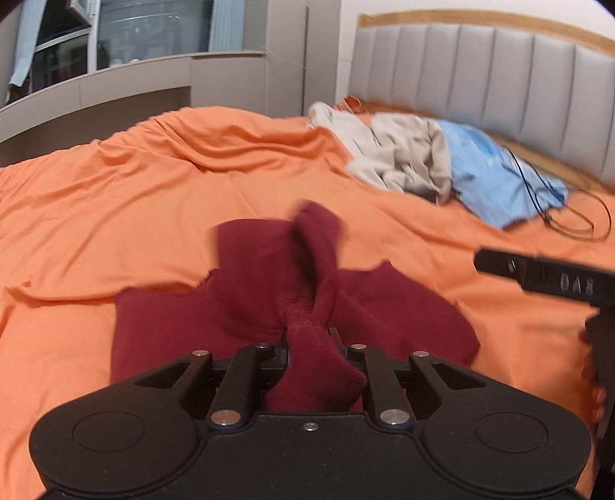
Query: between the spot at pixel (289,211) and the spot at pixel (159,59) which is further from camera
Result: the spot at pixel (159,59)
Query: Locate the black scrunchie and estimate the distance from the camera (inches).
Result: There isn't a black scrunchie in this view.
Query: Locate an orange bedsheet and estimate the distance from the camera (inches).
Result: (115,215), 18 inches
